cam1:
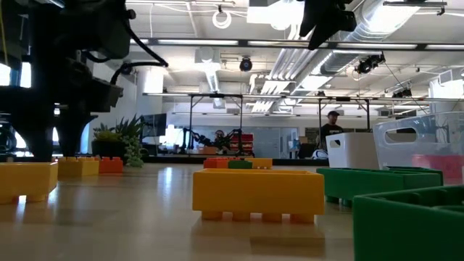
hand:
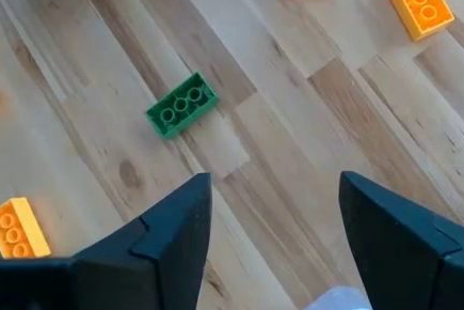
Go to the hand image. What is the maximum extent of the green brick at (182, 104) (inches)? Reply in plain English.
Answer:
End to end, the green brick at (182, 104) spans about 2.6 in.
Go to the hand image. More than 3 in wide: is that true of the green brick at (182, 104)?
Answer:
No.
